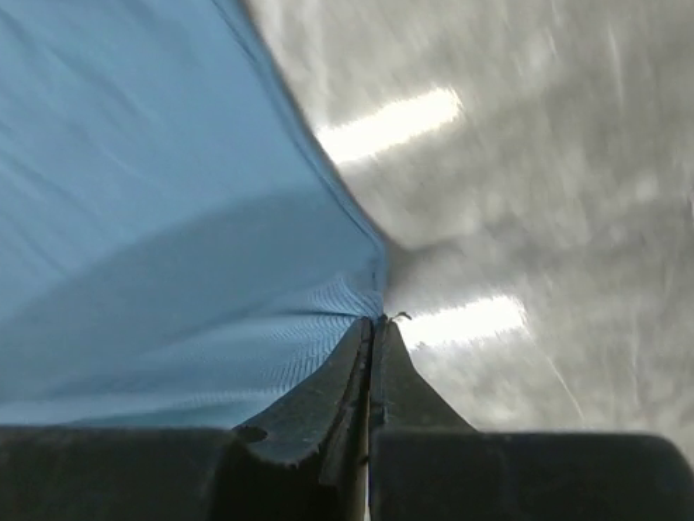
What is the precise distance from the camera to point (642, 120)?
19.8 cm

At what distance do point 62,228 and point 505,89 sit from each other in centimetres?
26.7

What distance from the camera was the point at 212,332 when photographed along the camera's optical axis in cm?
31.6

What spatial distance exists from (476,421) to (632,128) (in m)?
0.148

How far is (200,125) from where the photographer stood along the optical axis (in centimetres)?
28.1

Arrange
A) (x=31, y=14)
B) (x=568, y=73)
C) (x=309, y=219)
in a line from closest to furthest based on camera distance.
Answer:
(x=568, y=73) < (x=309, y=219) < (x=31, y=14)

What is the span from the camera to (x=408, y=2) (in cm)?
22.3

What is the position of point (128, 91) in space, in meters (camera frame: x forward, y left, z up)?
(0.294, 0.112, 0.087)

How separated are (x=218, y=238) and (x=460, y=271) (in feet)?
0.423

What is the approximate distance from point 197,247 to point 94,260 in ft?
0.252

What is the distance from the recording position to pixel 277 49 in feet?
0.829

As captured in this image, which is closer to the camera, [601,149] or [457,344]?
[601,149]

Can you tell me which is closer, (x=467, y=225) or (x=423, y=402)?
(x=423, y=402)

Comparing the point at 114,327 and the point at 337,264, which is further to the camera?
the point at 114,327

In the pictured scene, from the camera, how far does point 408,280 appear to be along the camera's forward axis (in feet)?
0.839

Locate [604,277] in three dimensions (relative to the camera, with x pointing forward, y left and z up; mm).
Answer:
(218, -106, -7)

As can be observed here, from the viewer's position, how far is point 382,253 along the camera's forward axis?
258 mm

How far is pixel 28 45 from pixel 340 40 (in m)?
0.186

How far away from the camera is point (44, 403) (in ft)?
1.303

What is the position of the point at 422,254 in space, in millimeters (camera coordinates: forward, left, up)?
(250, -34, 2)

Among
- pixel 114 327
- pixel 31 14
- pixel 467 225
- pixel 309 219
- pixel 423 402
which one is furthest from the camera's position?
pixel 114 327

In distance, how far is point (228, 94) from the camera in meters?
0.269

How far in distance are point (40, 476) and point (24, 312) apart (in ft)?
1.293
